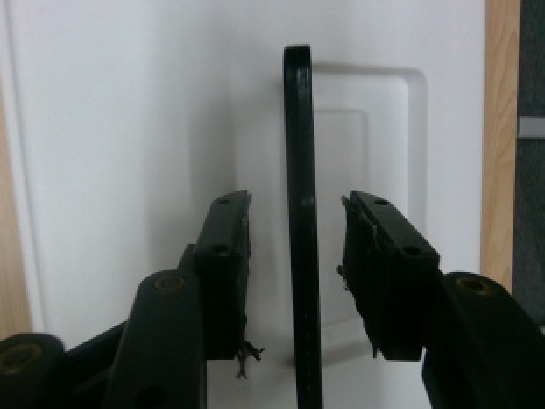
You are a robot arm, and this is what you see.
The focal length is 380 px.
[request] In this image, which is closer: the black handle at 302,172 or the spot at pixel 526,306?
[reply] The black handle at 302,172.
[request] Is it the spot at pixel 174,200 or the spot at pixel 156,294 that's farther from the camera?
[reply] The spot at pixel 174,200.
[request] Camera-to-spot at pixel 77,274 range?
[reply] Around 4.5 inches.
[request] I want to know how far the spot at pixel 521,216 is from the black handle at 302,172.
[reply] Around 58.3 inches.
